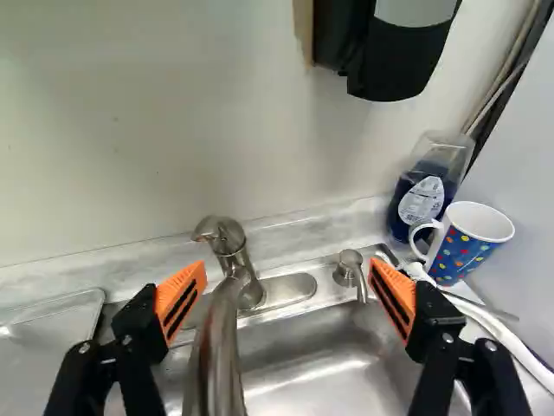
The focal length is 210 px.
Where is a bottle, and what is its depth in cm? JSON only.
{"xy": [428, 185], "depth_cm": 33.5}
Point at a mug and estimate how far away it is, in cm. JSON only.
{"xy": [472, 229], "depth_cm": 30.8}
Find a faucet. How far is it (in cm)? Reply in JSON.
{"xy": [214, 393], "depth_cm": 12.8}
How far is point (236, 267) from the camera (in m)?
0.281
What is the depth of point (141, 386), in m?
0.083
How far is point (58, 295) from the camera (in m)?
0.369
